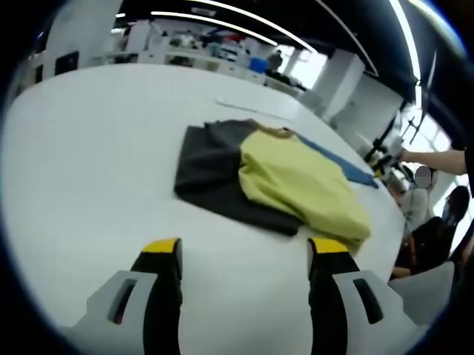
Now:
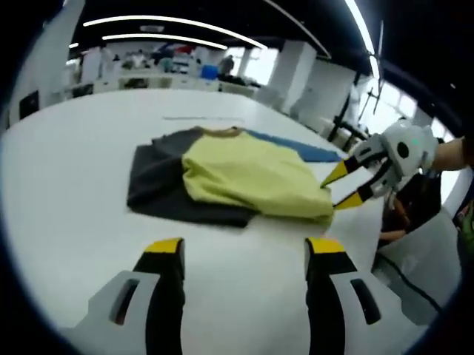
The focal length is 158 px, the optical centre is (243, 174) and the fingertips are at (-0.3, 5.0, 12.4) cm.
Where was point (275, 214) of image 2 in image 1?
[321, 229]
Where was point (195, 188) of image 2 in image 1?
[251, 186]
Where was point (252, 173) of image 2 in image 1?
[306, 183]
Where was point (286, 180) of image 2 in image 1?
[335, 198]
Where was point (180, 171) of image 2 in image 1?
[237, 164]
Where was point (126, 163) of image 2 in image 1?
[174, 143]
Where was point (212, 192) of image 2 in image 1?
[267, 194]
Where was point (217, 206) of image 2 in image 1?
[269, 210]
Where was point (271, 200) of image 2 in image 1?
[320, 214]
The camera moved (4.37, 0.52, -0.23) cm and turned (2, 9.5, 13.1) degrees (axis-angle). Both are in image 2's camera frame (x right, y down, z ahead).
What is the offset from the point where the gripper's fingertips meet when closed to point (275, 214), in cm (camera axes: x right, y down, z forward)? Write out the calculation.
Match in image 1: (321, 229)
Lens distortion: too large to triangulate
Depth ≈ 20.2 cm
Right of the camera ≈ 4.3 cm
Down from the camera ≈ 5.4 cm
Offset = (right, down, depth) − fingertips = (4.3, 5.4, 20.2) − (-0.3, 5.0, 12.4) = (4.6, 0.4, 7.8) cm
Between the fingers? no
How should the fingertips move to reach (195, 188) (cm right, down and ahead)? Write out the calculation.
Match in image 1: (251, 186)
Lens distortion: small
Corrected for the turn = (251, 186) rotated by (-2, -9.5, -13.1) degrees = (228, 192)
Parallax in x = 228 − 195 = 33 px
Pixels from centre = 228 − 243 = -15 px
Depth = (focal length × move right − pixels from centre × move ahead) ÷ parallax = (158 × 4.37 − (-15) × (-0.23)) ÷ 33 = (690.46 − 3.45) ÷ 33 = 687.01 ÷ 33 = 20.8 cm
Right of the camera ≈ -6.5 cm
Down from the camera ≈ 1.9 cm
Offset = (right, down, depth) − fingertips = (-6.5, 1.9, 20.8) − (-0.3, 5.0, 12.4) = (-6.2, -3.1, 8.4) cm
Between the fingers? no
